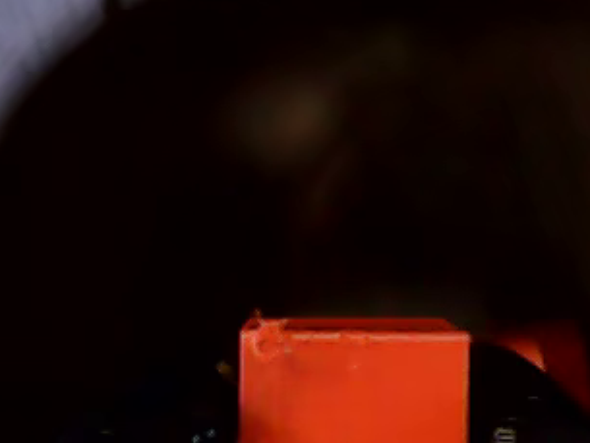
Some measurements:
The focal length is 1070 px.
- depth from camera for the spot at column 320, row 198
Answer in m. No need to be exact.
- around 0.21 m
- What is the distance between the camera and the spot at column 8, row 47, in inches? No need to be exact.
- around 9 in
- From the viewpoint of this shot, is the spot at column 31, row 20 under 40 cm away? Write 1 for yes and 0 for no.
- 1
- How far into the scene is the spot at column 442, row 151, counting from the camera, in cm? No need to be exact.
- around 21 cm
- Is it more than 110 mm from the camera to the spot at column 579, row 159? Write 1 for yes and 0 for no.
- 1
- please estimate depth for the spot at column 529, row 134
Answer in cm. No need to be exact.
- around 20 cm
